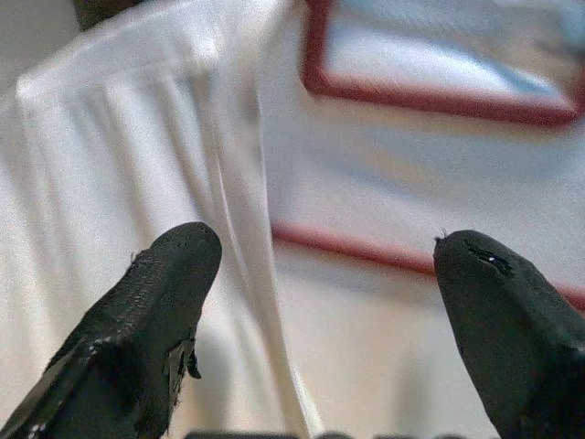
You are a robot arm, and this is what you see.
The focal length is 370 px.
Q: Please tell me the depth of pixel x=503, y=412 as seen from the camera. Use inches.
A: 2.8 in.
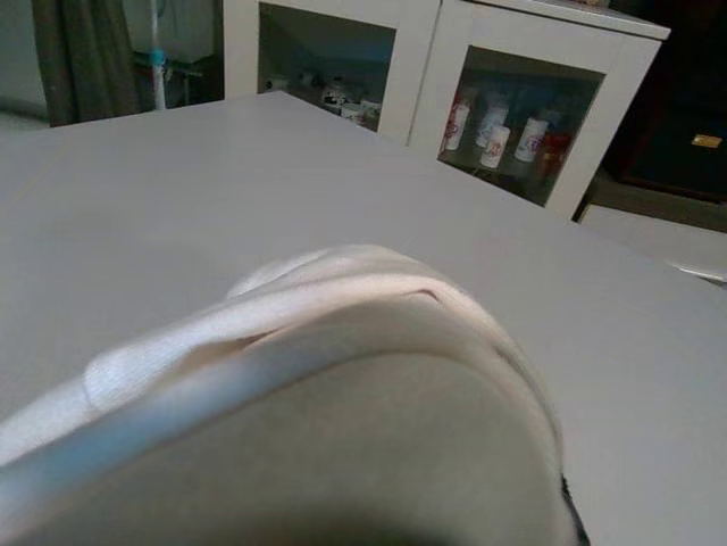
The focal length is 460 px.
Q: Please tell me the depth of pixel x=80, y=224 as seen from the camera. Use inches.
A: 15.0 in.
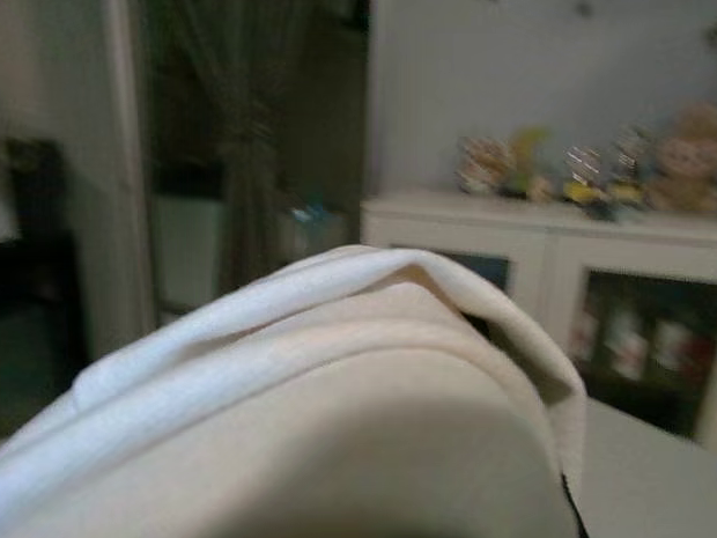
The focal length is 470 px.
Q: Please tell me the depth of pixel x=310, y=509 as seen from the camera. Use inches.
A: 2.8 in.
